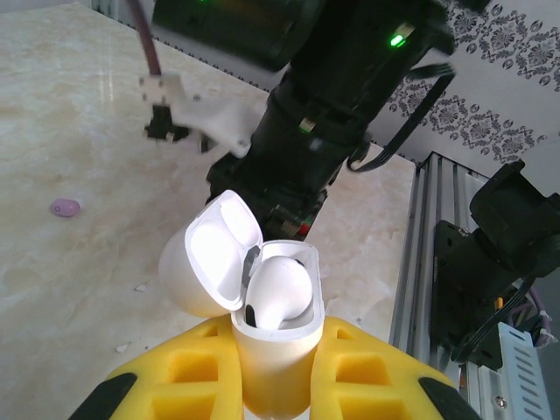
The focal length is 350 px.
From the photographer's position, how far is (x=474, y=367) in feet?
1.06

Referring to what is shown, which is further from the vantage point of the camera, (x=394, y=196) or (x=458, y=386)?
(x=394, y=196)

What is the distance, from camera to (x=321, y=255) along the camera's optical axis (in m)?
0.37

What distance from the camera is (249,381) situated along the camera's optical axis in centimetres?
7.5

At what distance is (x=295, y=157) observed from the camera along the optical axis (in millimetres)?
191

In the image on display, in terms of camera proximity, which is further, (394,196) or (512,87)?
(512,87)

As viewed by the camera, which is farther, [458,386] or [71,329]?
[458,386]

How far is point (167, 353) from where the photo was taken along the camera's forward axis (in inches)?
2.65

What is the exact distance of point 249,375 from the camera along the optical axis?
7.4 centimetres

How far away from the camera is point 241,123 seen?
219 mm

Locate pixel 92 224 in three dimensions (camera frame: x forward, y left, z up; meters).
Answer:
(0.315, 0.168, -0.011)

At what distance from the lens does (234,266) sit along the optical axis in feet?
0.28

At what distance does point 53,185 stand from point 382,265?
0.35 meters

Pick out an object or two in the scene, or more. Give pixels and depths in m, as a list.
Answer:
- white charging case [277, 349]: 0.070 m

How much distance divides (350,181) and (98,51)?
451mm

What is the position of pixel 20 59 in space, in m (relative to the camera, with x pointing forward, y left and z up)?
(0.470, 0.350, 0.212)

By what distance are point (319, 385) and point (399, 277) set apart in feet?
1.16

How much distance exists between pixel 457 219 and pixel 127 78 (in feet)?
1.75
